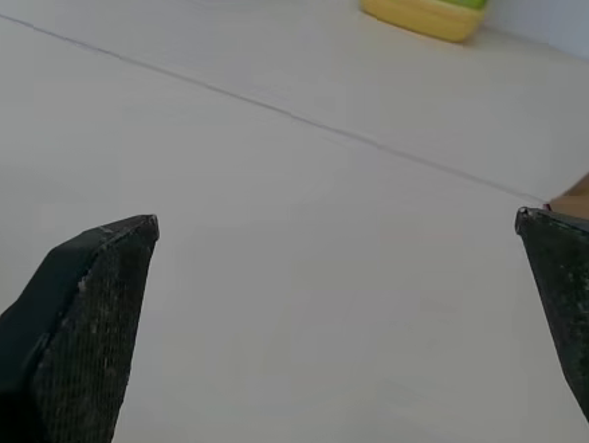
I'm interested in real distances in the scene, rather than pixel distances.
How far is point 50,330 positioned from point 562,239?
0.257 ft

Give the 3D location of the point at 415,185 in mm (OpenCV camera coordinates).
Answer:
(72, -21, 315)

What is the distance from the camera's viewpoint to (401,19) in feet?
1.861

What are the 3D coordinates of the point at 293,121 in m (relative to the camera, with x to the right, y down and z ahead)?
(-0.001, -0.066, 0.347)

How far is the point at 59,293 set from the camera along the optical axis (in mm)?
68

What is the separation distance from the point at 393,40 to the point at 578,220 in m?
0.481

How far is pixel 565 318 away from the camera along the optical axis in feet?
0.286

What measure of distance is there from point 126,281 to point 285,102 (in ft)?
0.966

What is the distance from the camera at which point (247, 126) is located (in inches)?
12.98

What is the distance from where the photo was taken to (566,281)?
87mm

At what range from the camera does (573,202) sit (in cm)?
29.3

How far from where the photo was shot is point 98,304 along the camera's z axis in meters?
0.074

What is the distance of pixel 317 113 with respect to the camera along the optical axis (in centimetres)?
36.3

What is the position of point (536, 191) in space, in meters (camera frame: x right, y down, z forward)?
(0.155, -0.020, 0.342)

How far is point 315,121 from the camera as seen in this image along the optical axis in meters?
0.354

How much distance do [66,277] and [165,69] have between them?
325 millimetres
